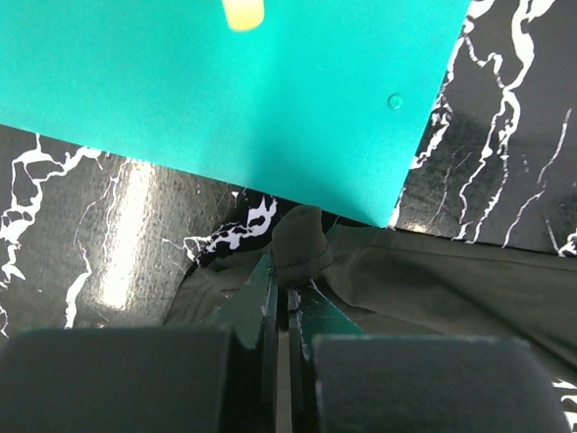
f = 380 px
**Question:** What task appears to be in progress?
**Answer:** Grasping or moving a piece of fabric

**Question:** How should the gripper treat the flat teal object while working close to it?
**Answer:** It should avoid pressing or scraping against the teal object's edge and corner.

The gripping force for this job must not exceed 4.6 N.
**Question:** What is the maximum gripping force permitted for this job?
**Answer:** 4.6 N

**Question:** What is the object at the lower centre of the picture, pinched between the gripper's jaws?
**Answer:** A dark cloth

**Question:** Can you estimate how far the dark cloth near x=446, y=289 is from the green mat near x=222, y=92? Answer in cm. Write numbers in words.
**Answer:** twenty-two centimetres

